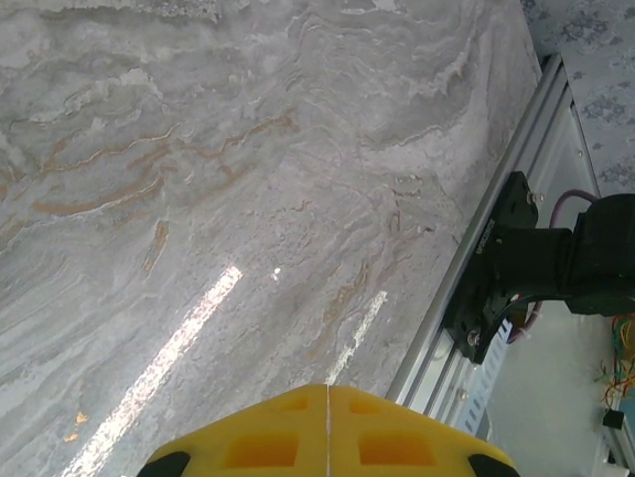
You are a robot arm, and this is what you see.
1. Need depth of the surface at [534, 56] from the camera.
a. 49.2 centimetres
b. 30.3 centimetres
a
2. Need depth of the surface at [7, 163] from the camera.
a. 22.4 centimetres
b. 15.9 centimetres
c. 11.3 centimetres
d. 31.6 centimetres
b
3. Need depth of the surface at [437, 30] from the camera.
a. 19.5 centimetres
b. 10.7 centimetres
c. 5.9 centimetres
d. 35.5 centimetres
d
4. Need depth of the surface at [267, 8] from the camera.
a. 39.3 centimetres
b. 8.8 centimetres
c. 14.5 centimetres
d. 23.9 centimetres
d
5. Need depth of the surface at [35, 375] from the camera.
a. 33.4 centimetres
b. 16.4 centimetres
b
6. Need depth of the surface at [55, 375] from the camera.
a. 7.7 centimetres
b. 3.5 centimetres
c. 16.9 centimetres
c
